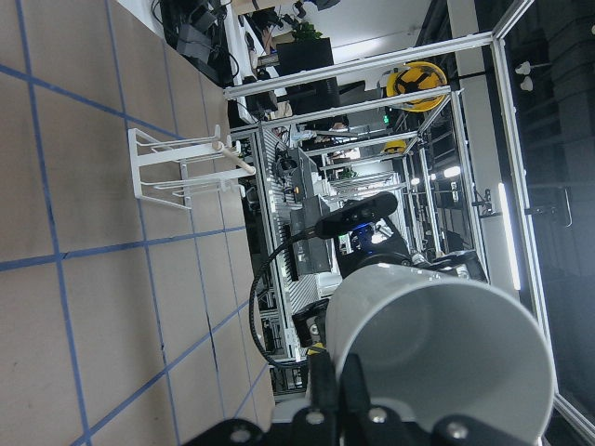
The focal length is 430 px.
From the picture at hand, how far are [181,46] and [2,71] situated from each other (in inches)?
30.35

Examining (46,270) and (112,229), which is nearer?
(46,270)

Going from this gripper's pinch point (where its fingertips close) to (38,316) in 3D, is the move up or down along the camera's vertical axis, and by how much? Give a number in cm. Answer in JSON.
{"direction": "down", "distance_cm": 5.4}

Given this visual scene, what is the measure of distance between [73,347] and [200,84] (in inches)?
35.79

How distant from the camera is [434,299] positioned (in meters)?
0.22

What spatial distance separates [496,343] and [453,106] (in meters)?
2.07

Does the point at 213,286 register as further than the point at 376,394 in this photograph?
Yes

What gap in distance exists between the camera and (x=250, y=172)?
0.97 metres

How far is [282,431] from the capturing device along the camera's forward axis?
0.11m

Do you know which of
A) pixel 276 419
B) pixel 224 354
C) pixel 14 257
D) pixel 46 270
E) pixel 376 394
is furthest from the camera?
pixel 224 354

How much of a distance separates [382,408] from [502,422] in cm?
8.2

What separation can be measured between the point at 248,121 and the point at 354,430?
203.8 cm

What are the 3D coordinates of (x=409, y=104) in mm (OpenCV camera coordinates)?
(527, -580, 2079)

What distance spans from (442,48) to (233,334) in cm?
109.3

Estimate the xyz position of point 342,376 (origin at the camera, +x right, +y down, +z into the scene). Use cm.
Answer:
(1.4, 4.9, 13.9)

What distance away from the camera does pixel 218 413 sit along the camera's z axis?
1013mm

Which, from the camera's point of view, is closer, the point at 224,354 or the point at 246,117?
the point at 224,354

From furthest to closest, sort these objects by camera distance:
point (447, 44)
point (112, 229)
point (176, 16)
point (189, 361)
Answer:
1. point (447, 44)
2. point (176, 16)
3. point (189, 361)
4. point (112, 229)

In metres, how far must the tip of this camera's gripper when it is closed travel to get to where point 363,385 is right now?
0.03

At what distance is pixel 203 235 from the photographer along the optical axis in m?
1.10

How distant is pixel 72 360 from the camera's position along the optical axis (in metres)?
0.57

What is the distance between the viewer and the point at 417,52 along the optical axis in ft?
4.55

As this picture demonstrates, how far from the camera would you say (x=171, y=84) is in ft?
3.46

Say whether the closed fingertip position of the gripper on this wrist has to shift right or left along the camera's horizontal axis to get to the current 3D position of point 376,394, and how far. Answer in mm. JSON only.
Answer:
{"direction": "right", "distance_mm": 25}

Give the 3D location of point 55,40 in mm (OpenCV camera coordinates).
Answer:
(-364, -274, 638)

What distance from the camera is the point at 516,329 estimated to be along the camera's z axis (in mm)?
168

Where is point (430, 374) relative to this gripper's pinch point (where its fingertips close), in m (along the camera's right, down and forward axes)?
(0.051, 0.015, 0.048)
